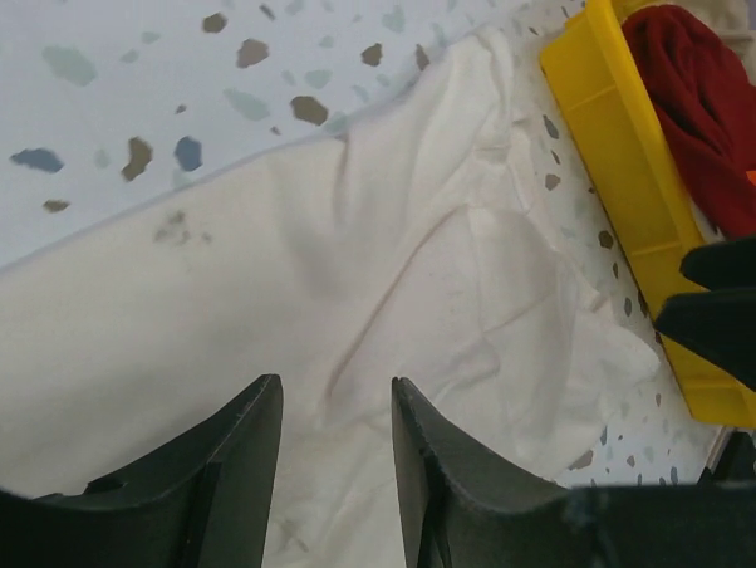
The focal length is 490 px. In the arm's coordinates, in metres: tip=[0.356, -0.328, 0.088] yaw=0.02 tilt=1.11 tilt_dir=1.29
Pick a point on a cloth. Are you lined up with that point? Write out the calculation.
Cloth: pixel (701, 91)
Going straight down, the gripper lands at: (248, 389)
Error right in the image ≈ 0.298 m
Error up in the image ≈ 0.212 m
Image right, in the arm's axes = (cos(yaw), sin(yaw)) = (cos(0.02), sin(0.02)) = (1.000, 0.020)
Image up, in the arm's axes = (-sin(yaw), cos(yaw)) = (-0.020, 1.000)
Move = error right * image right + error up * image up = 0.298 * (1.000, 0.020) + 0.212 * (-0.020, 1.000) = (0.294, 0.218) m
New position = tip + move = (0.356, -0.328) + (0.294, 0.218) = (0.650, -0.110) m
Length of the move = sqrt(0.294^2 + 0.218^2) = 0.366 m
Lined up (within 0.02 m)? 0.366 >= 0.02, so no
